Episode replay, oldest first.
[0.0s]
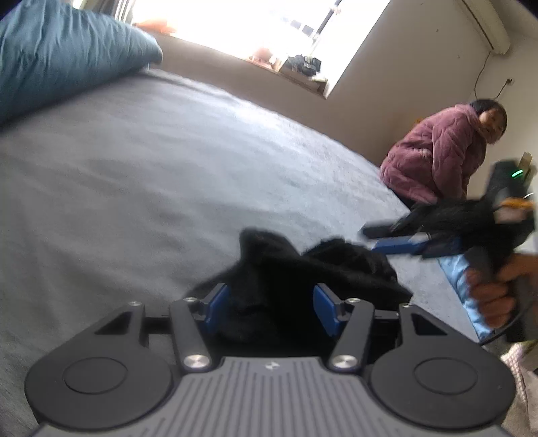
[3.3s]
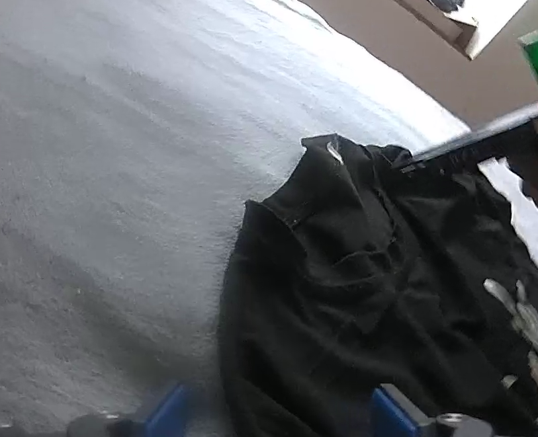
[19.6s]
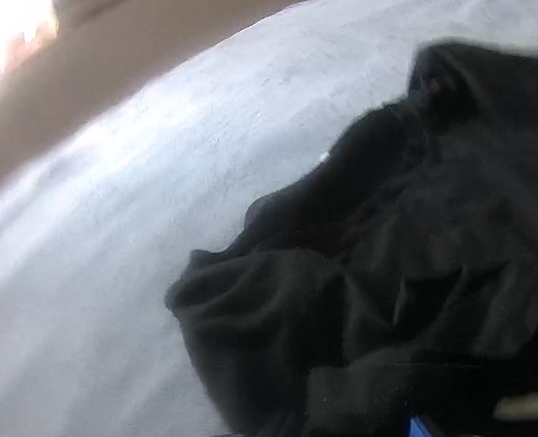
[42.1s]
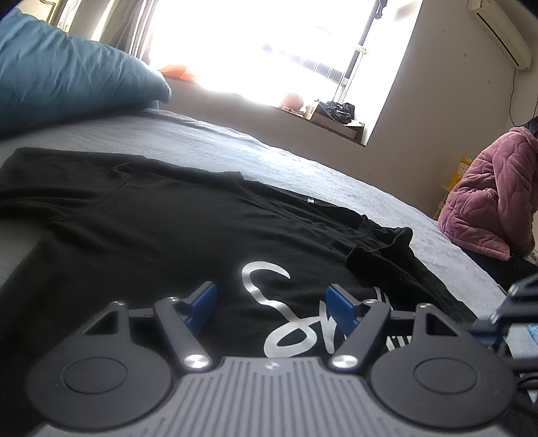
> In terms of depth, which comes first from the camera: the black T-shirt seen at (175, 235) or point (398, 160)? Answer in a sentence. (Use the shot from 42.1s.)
In the depth comparison of the black T-shirt seen at (175, 235) and point (398, 160), the closer one is the black T-shirt seen at (175, 235).
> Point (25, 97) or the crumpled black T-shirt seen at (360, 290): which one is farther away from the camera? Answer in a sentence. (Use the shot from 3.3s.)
Between point (25, 97) and the crumpled black T-shirt seen at (360, 290), the greater distance from the camera belongs to point (25, 97).
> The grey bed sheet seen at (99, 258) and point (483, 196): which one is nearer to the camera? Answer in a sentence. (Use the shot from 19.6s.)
From the camera's viewpoint, the closer of the grey bed sheet seen at (99, 258) and point (483, 196) is point (483, 196).
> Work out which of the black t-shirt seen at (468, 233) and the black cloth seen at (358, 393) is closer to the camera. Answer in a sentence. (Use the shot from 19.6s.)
Measured from the camera, the closer of the black t-shirt seen at (468, 233) and the black cloth seen at (358, 393) is the black cloth.
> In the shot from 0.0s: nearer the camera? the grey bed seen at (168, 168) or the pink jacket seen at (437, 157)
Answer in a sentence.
Comparing how far the grey bed seen at (168, 168) and the pink jacket seen at (437, 157) are from the camera, the nearer is the grey bed.
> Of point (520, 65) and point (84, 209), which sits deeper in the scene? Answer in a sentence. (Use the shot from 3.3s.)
Of point (520, 65) and point (84, 209), the more distant from the viewpoint is point (520, 65).
